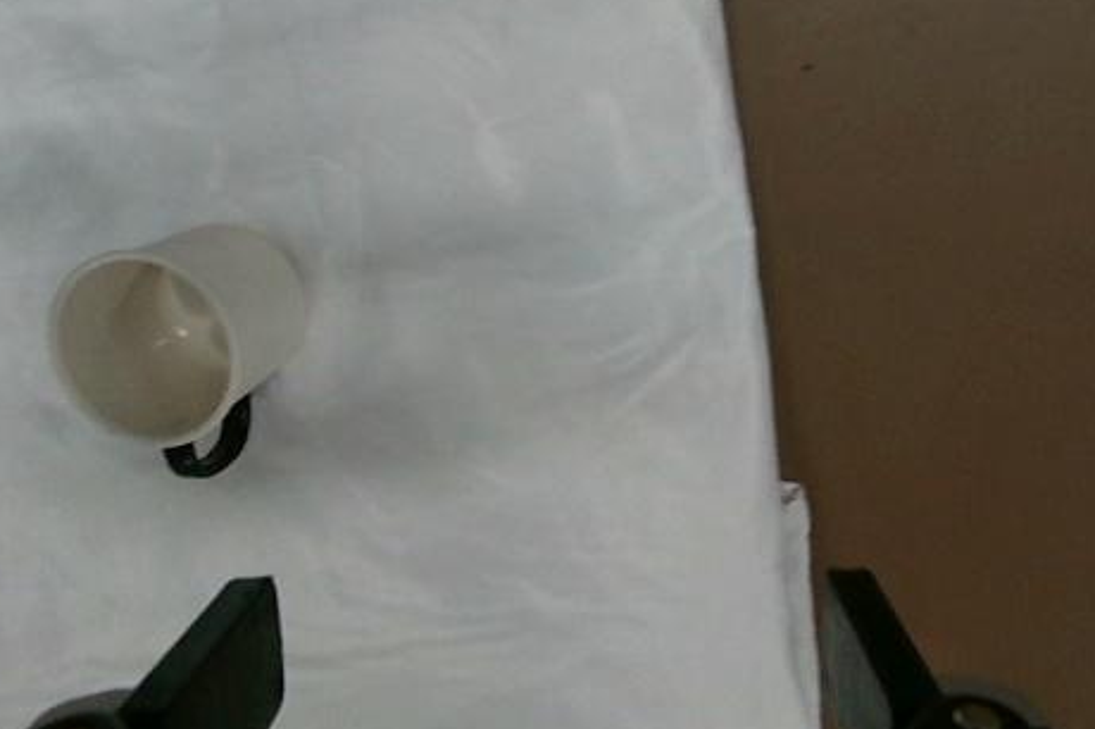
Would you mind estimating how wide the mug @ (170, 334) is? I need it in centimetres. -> 10.2 centimetres.
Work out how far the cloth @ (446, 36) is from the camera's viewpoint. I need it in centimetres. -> 47.7 centimetres.
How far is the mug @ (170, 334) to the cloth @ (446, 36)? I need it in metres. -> 0.219 metres.
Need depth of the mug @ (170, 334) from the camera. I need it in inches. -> 19.5 inches.
